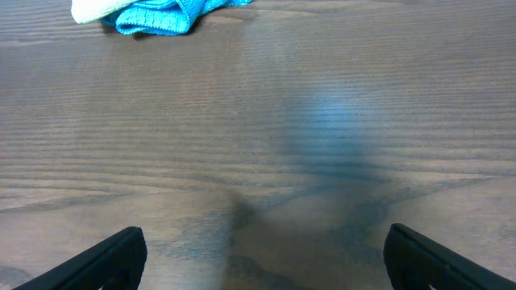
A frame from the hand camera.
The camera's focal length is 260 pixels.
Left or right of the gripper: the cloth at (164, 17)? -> The answer is left.
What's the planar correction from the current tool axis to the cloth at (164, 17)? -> It's 3.7 inches to the left and 2.9 inches up.
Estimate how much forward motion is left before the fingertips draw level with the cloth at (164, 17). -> About 8.4 inches, forward only.
